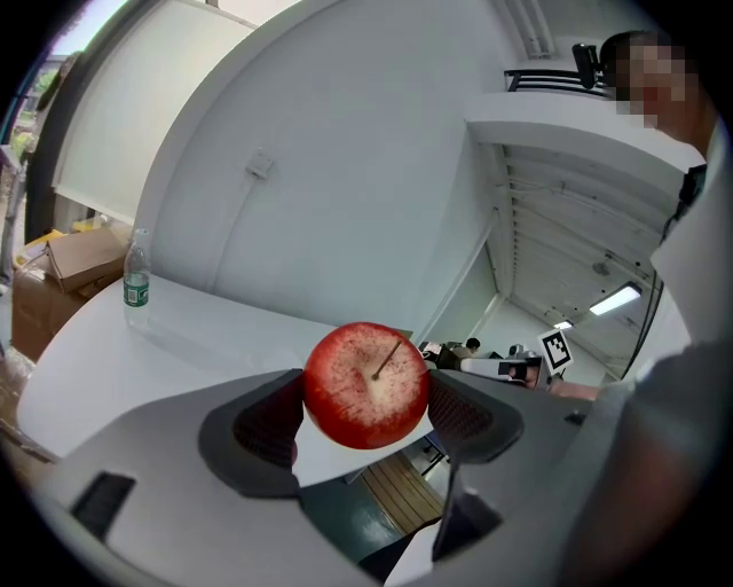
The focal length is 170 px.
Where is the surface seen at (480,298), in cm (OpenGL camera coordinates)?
(244.3, -15.8, -335.0)

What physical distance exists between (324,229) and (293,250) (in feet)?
0.525

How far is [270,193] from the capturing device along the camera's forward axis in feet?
1.728

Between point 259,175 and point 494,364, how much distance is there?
2.608 feet

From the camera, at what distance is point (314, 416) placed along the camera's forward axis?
0.075 m

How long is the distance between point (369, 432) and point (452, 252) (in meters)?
1.621

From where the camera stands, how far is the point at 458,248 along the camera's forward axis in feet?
4.798

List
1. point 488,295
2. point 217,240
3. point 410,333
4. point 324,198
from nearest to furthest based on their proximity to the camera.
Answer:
1. point 217,240
2. point 324,198
3. point 410,333
4. point 488,295

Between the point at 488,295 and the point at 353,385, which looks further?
the point at 488,295

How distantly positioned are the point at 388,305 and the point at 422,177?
33.91 inches

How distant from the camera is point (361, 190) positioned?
0.718 meters

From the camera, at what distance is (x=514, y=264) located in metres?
2.714

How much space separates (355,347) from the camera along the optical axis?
0.085 m

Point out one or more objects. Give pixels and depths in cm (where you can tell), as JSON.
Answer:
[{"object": "clear water bottle", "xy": [138, 275]}, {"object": "red apple", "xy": [368, 385], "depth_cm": 7.6}]

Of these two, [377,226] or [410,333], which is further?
[410,333]

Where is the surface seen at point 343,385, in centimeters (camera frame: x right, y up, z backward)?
(-1.1, -4.4, -7.4)

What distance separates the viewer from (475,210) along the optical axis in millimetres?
1355

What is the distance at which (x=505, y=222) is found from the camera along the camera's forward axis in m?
1.682
